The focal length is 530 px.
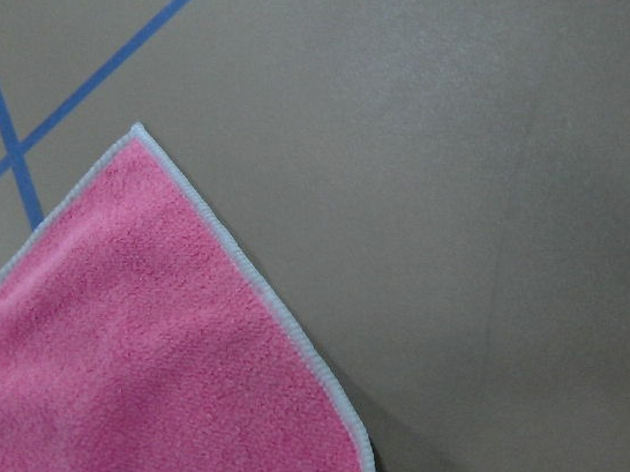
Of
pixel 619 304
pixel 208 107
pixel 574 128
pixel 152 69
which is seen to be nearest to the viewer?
pixel 619 304

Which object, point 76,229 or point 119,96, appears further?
point 119,96

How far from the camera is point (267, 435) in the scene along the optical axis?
19.8 cm

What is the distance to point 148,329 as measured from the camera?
23.3cm

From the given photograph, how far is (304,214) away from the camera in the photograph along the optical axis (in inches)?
8.82

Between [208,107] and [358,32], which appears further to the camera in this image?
[208,107]

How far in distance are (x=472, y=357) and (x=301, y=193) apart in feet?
0.32

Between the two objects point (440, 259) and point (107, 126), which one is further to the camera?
point (107, 126)

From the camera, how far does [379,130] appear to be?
0.22 m

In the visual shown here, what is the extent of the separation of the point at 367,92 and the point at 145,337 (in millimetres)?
142

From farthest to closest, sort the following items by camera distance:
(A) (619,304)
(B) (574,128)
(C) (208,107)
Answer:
(C) (208,107)
(B) (574,128)
(A) (619,304)

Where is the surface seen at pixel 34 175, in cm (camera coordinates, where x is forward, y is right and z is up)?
(30.6, -15.9, 3.4)

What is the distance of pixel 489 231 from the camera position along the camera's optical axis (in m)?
0.19

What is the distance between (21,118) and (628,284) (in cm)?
33.3

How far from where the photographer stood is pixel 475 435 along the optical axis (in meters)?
0.17

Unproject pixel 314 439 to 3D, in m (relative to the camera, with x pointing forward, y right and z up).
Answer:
(0.191, 0.000, -0.073)

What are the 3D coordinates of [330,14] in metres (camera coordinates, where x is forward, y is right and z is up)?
(0.250, 0.007, 0.103)

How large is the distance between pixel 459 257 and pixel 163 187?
0.14 metres

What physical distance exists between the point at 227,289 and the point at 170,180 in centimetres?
6.8

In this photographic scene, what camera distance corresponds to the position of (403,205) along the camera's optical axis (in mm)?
206

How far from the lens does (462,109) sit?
0.683 ft

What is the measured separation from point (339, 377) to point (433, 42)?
142mm

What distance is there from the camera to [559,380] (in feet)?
0.55
